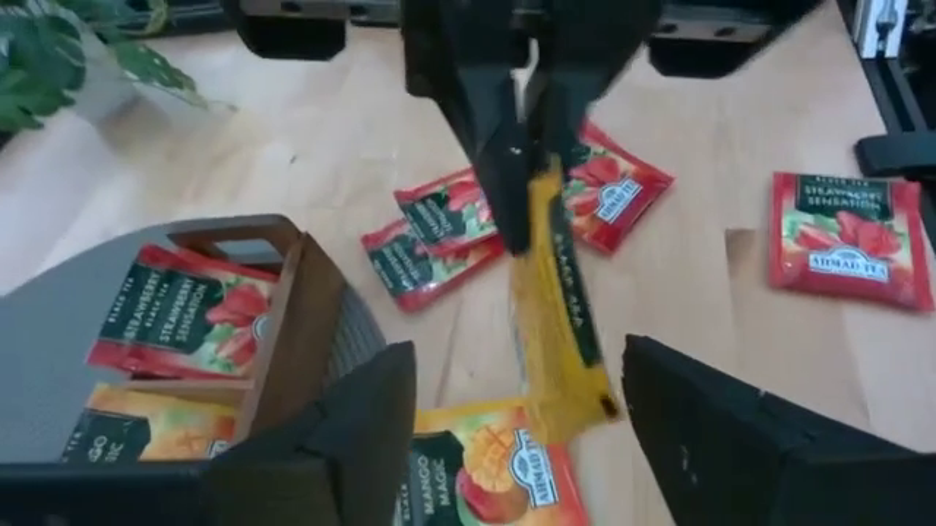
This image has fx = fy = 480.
Tell me whether the orange Mango Magic packet at pixel [553, 341] sits left of the fingers. Reply YES or NO.
=> NO
find the forward offset of the orange Mango Magic packet at pixel [553, 341] from the fingertips along the gripper's pointing direction
=> about 0.4 inches
